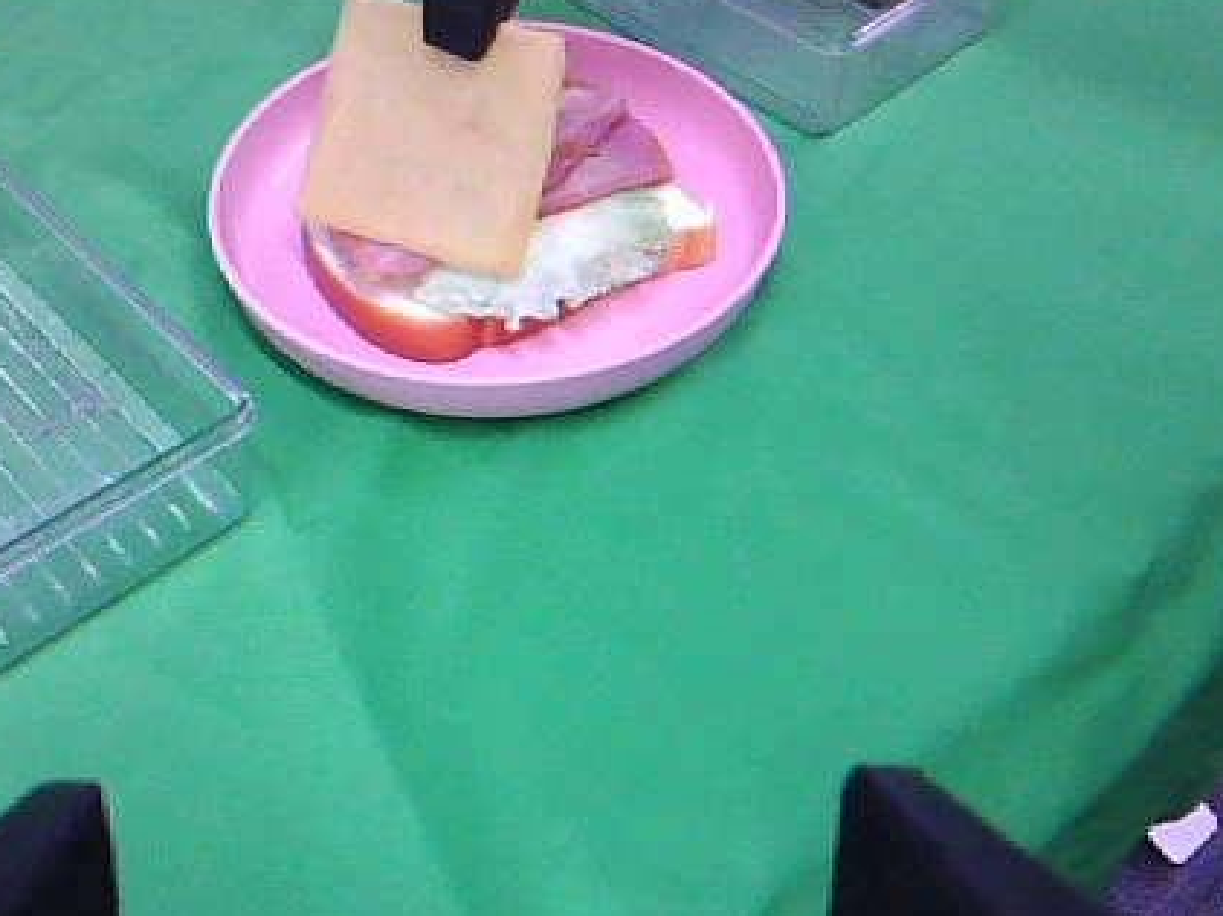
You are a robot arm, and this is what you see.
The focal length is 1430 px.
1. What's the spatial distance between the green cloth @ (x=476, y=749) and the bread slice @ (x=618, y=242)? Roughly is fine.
20 centimetres
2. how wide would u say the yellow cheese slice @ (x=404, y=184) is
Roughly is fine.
8 centimetres
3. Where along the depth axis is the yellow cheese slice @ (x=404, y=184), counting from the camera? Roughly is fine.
49 centimetres
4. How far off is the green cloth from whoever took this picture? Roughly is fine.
41 centimetres
